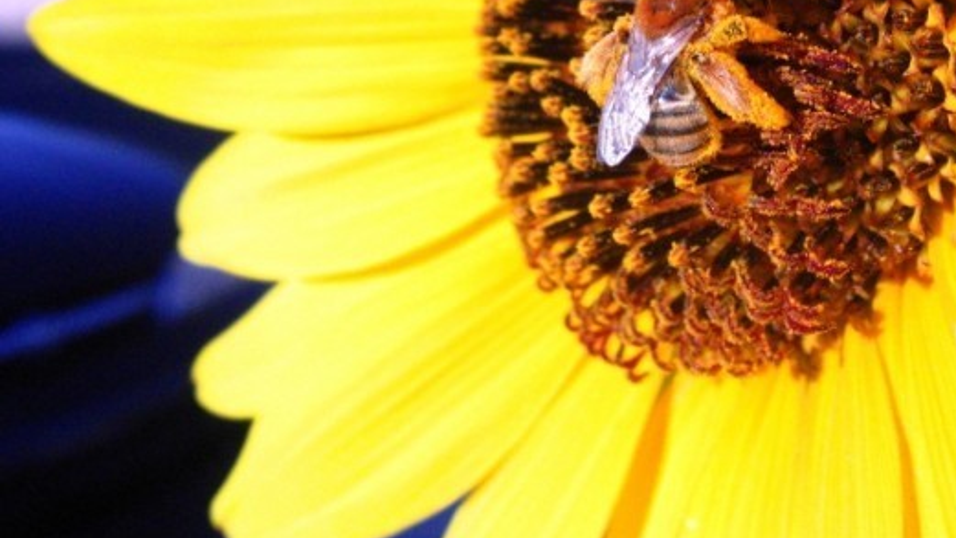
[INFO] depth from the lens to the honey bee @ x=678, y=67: 11.6 cm
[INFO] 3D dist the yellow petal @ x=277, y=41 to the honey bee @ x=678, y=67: 4.0 cm
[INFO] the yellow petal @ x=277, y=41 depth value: 14.6 cm
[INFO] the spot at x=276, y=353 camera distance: 14.5 cm
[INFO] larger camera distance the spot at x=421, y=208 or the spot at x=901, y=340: the spot at x=421, y=208
